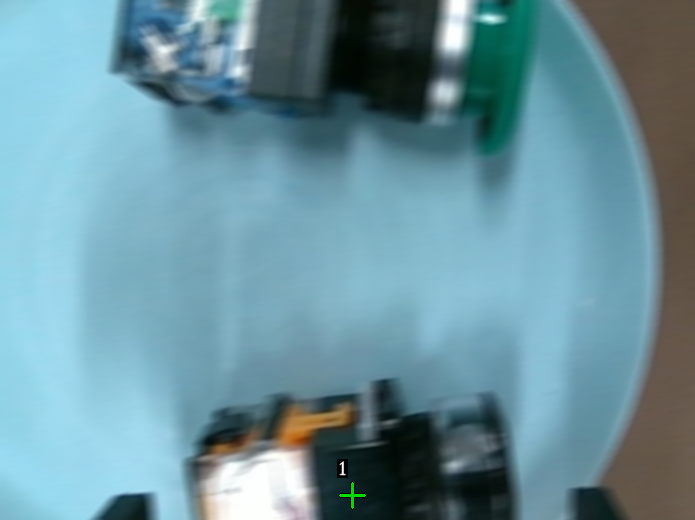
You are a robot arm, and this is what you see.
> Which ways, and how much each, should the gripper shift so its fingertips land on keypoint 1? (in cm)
The gripper-frame move from the fingertips to keypoint 1 is 0.2 cm left, 1.0 cm up and 1.7 cm back.
